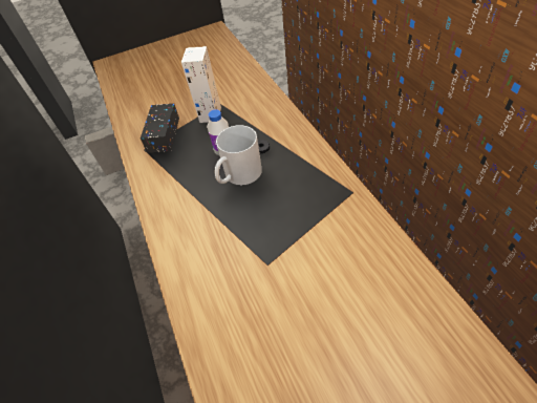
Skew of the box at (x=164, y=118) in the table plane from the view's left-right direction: 89°
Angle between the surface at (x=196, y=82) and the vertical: 0°
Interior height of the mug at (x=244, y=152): 4 inches
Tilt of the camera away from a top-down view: 40°
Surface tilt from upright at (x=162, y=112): 90°
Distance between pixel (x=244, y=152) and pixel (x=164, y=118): 13 inches
